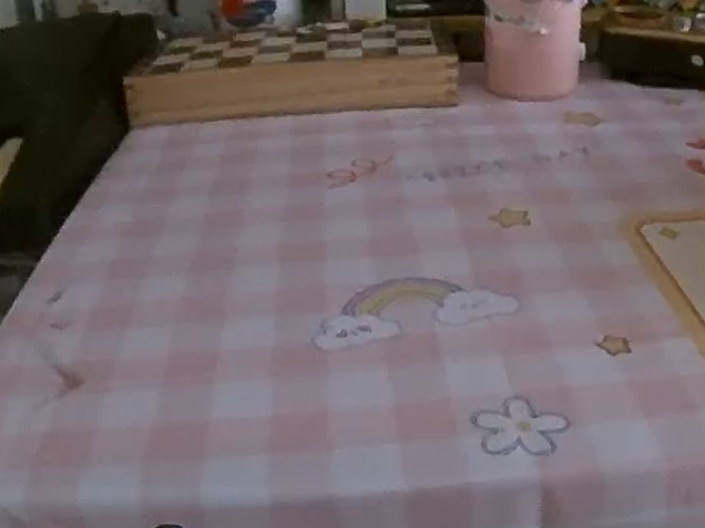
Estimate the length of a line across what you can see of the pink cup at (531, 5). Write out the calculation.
Real span ≈ 8.2 cm
Opposite edges: (485, 4), (582, 8)
Apparent span = √((582 - 485)² + (8 - 4)²) = 97 px
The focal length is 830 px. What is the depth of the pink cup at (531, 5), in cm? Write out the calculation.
Distance = focal length · real span / apparent span = 830 · 8.2 / 97 = 70.2 cm
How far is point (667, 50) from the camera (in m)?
0.73
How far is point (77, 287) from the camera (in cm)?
43.6
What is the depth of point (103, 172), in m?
0.57
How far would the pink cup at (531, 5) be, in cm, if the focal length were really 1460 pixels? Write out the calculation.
Distance = focal length · real span / apparent span = 1460 · 8.2 / 97 = 123.4 cm
